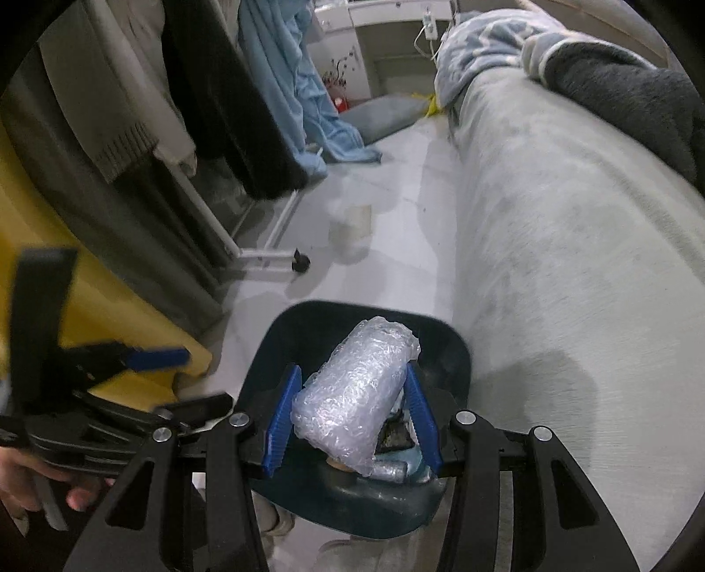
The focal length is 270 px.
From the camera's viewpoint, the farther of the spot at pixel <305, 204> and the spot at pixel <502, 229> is the spot at pixel <305, 204>.
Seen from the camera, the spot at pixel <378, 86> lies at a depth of 1.203 m.
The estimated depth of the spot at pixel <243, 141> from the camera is 0.337 m.
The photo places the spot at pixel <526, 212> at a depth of 0.157 m.
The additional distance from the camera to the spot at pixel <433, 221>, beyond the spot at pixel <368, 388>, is 0.601 m.
